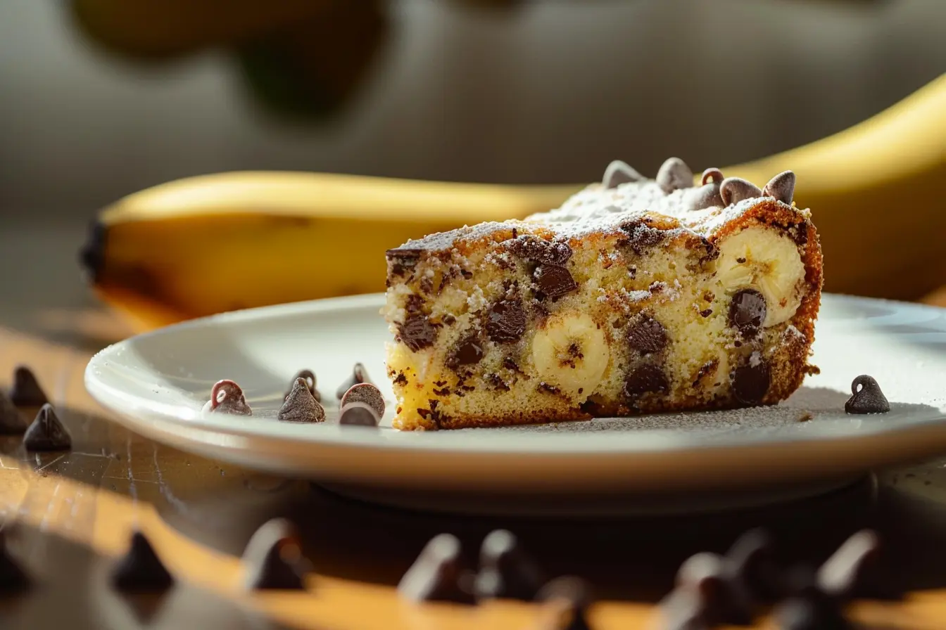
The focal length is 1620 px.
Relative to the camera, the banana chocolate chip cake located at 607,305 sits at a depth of 41.9 centimetres.
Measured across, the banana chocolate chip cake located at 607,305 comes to 6.0 centimetres.
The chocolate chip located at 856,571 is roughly 1.3 centimetres across.
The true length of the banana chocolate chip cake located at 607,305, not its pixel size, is 11.3 centimetres.
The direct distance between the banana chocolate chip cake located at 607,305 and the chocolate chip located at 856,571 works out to 12.3 centimetres.
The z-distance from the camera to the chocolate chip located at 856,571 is 31.4 centimetres.
